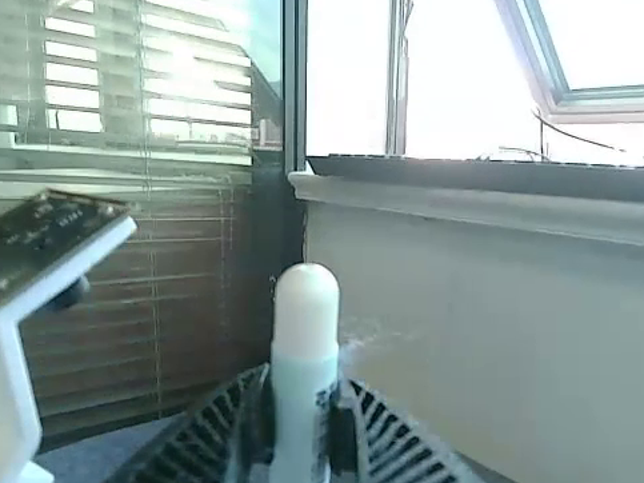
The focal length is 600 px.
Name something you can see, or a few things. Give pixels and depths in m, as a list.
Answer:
- white stick (304, 312): 0.119 m

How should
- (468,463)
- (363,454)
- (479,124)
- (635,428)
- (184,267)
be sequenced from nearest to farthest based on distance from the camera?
(363,454)
(635,428)
(468,463)
(184,267)
(479,124)

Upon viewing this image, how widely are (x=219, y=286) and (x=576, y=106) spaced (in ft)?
2.162

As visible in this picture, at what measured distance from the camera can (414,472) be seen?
9.4 centimetres

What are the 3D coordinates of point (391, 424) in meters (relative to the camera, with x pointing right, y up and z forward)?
(0.013, -0.033, 0.108)

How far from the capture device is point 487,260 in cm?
54.7

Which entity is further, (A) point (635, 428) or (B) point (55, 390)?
(B) point (55, 390)

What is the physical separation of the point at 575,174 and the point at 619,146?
580mm

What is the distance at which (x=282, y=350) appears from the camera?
0.122 meters

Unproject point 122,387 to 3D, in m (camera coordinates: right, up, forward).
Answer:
(-0.229, -0.168, 0.690)

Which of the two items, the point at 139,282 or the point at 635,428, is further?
the point at 139,282

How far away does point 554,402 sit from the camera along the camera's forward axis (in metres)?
0.506

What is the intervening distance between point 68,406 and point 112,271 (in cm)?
15.3

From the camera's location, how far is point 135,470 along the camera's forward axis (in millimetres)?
94

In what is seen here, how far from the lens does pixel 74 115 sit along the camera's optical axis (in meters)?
0.648

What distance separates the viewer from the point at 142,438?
629 millimetres

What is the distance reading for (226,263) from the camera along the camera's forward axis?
29.76 inches

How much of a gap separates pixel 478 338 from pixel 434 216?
0.123 meters
